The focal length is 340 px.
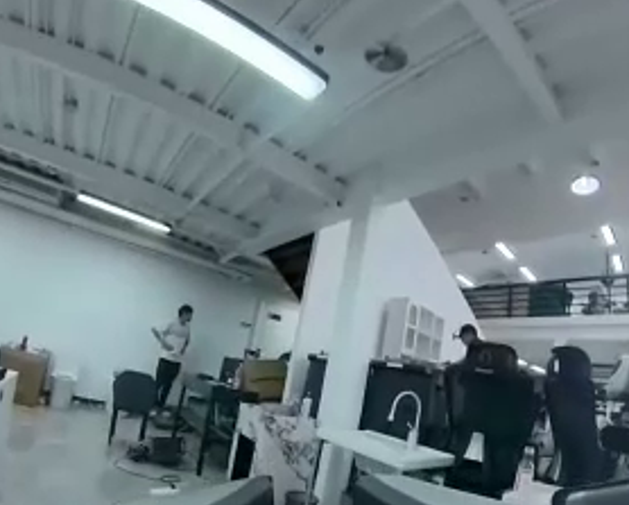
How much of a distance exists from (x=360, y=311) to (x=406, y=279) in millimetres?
2013

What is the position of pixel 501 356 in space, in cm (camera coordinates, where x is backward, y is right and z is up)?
(-170.1, 104.1, -54.7)

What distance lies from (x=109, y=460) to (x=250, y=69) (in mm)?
3161

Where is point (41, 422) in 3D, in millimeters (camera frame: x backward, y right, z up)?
(-2631, -2808, -1626)

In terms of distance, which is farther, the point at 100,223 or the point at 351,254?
the point at 100,223

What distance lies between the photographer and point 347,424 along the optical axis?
219.6cm

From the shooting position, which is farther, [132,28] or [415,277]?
[415,277]

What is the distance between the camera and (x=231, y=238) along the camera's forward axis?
4616mm

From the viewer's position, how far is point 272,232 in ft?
12.859

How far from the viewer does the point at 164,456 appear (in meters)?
2.494

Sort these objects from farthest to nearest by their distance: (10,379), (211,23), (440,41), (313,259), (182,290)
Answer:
(182,290)
(313,259)
(10,379)
(440,41)
(211,23)

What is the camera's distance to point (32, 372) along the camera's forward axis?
10.219 feet

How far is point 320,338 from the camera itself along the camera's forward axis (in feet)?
10.703

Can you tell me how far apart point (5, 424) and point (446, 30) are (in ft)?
12.906

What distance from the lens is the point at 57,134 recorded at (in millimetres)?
2952

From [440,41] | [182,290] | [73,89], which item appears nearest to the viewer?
[440,41]

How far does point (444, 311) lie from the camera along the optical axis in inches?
192.76

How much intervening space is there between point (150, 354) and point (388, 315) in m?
3.413

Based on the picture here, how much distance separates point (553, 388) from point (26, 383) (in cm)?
489.4

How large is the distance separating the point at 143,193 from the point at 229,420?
2677mm

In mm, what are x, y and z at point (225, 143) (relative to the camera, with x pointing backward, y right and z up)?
(-2567, -671, 840)

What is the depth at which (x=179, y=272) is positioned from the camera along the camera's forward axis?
16.683 feet

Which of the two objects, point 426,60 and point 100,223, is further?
point 100,223
